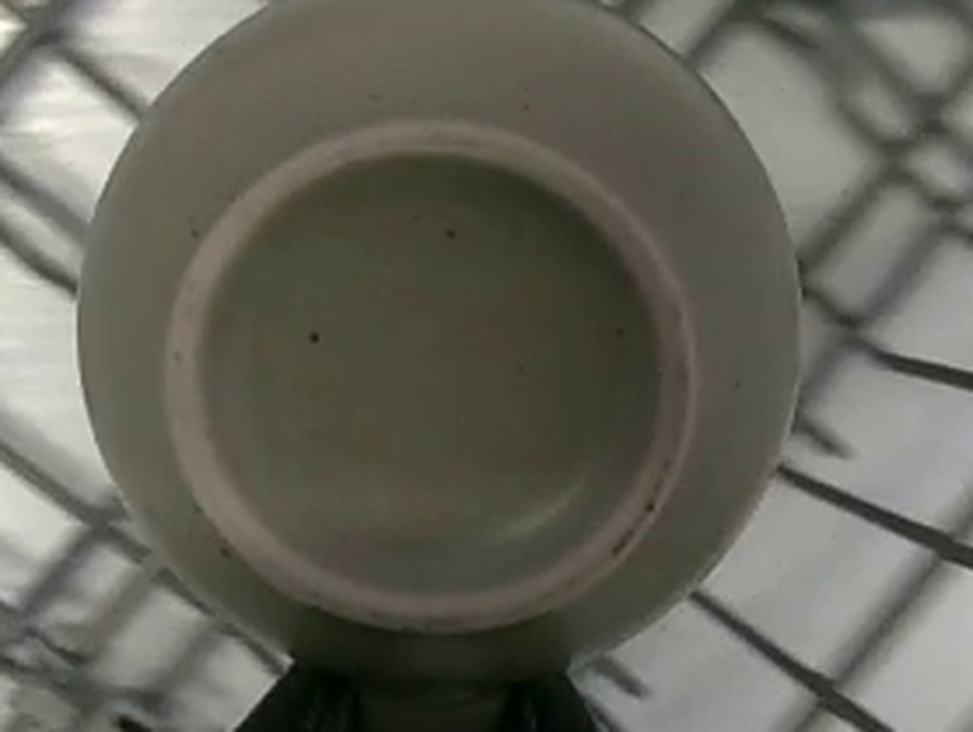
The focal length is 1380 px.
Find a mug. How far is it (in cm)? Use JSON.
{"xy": [442, 271], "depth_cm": 9.6}
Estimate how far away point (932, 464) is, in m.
0.276
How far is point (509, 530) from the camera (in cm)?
10.0
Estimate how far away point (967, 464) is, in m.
0.278
